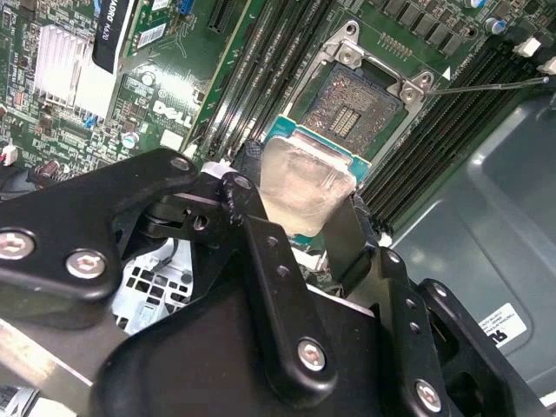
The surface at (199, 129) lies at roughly 0.208 m from the camera.
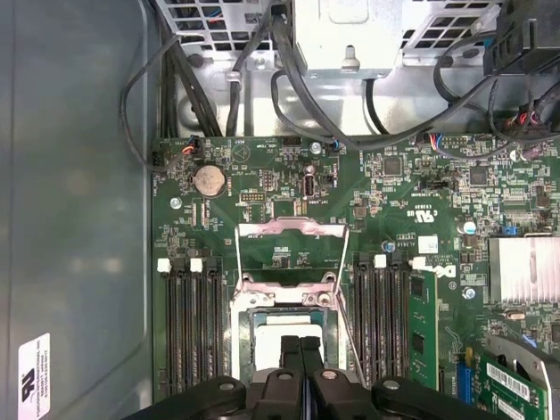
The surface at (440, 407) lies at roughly 0.090 m from the camera.
